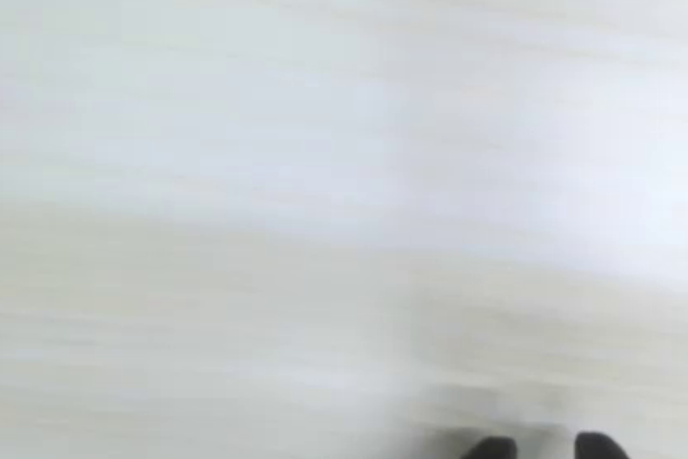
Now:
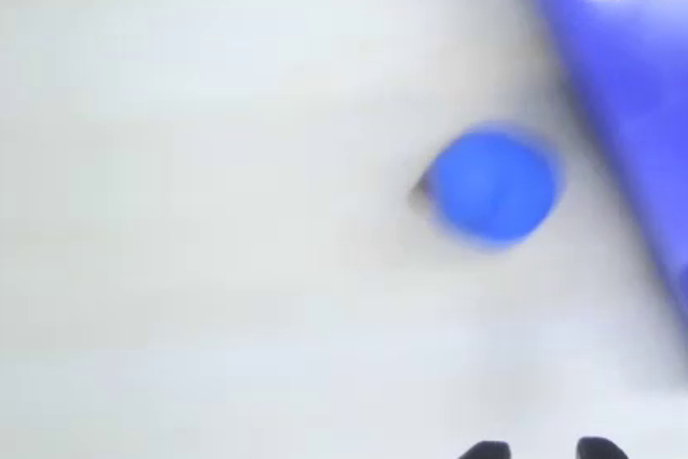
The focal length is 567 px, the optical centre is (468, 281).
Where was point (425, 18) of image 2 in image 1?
out of view
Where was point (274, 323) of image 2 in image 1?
out of view
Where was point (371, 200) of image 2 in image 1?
out of view
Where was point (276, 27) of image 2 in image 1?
out of view
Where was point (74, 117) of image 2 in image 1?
out of view
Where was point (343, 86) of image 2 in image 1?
out of view
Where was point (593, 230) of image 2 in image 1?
out of view
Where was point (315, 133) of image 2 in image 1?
out of view
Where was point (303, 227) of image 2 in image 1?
out of view
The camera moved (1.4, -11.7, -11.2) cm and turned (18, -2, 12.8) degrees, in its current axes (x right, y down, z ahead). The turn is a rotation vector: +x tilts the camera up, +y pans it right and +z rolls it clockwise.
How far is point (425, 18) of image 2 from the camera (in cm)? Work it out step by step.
Match in image 1: out of view, so can't triangulate
Depth by eye: about 30.8 cm
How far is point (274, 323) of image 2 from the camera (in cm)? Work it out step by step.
Match in image 1: out of view, so can't triangulate
Depth by eye: about 28.3 cm
